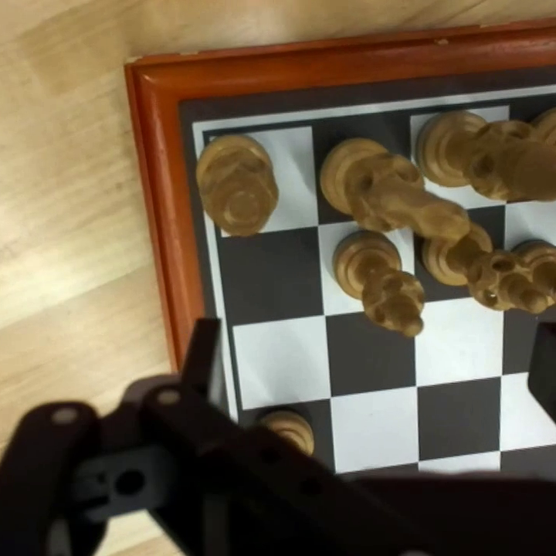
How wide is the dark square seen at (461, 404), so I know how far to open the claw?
0.039 meters
